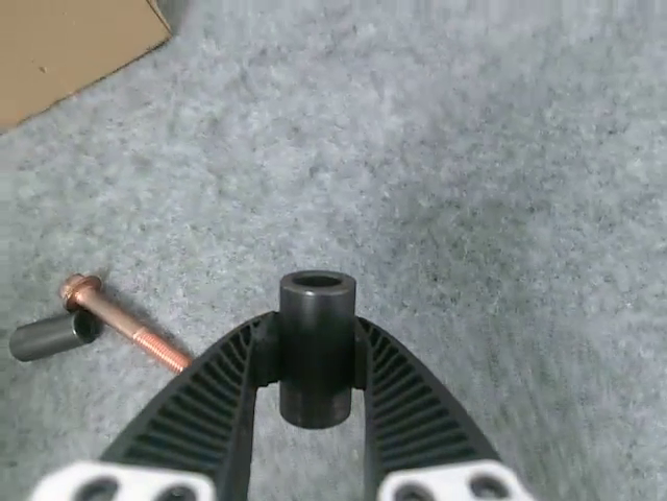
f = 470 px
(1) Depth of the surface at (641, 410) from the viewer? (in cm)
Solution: Approximately 20.1 centimetres.
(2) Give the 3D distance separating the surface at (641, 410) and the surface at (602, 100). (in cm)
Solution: Approximately 14.7 centimetres.
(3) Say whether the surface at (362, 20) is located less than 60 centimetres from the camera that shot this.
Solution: Yes.
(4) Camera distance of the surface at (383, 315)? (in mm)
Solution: Approximately 223 millimetres.
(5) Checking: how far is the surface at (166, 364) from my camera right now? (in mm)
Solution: Approximately 226 millimetres.
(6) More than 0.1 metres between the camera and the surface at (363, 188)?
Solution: Yes.
